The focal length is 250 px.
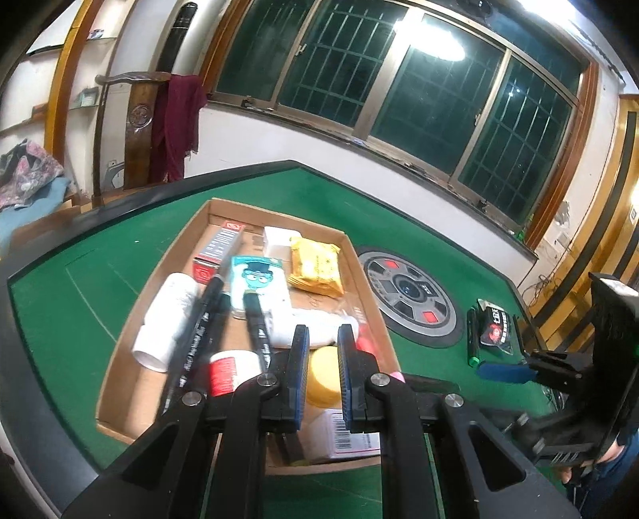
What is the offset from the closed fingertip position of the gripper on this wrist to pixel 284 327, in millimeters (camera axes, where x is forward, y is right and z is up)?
(45, -25, -7)

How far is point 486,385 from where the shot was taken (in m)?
0.25

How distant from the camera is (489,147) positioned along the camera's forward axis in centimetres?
109.9

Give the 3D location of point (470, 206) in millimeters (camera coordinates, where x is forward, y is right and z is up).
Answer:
(1174, 858, 369)

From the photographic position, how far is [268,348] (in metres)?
0.16

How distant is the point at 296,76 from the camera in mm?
1264

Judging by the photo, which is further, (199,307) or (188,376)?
(199,307)

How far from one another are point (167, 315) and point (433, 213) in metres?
1.40

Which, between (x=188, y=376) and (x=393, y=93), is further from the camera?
(x=393, y=93)

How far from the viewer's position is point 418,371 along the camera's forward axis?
23.3cm

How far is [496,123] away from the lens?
3.317 feet

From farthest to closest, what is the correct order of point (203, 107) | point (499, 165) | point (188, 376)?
point (203, 107) → point (499, 165) → point (188, 376)

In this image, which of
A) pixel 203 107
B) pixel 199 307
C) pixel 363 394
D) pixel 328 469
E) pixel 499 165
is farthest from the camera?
pixel 203 107

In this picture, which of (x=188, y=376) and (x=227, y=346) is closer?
(x=188, y=376)

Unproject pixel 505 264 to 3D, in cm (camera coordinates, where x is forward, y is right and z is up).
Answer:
(122.8, 117.1, 4.6)

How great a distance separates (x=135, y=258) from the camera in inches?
8.24

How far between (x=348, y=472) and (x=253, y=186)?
1.631ft

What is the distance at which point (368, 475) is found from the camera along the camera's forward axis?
131mm

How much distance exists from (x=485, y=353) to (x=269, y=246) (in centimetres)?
35.0

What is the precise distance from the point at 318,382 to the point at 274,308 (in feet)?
0.25

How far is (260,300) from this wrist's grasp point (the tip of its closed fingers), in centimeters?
8.6

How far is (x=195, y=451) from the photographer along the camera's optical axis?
47mm

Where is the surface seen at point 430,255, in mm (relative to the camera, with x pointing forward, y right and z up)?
(527, 257, 36)

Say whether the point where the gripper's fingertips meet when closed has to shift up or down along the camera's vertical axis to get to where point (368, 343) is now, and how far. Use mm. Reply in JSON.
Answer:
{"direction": "down", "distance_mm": 30}

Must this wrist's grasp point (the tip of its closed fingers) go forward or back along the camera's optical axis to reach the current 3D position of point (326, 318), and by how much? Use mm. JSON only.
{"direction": "forward", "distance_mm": 71}

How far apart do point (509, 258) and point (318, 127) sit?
4.672 ft

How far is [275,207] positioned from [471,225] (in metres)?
1.26
